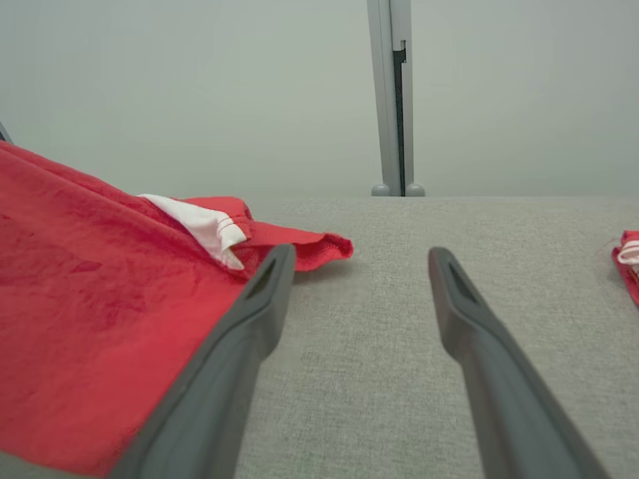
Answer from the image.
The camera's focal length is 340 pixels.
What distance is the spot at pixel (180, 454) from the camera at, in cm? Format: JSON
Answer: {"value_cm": 5.6}
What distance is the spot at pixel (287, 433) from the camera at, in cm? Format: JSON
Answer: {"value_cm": 18.3}
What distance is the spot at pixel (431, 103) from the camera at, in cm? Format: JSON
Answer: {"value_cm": 58.4}
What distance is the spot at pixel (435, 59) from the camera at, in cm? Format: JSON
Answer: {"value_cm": 54.3}
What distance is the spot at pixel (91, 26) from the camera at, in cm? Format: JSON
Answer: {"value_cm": 72.2}
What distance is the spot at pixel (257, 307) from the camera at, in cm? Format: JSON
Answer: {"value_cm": 8.4}
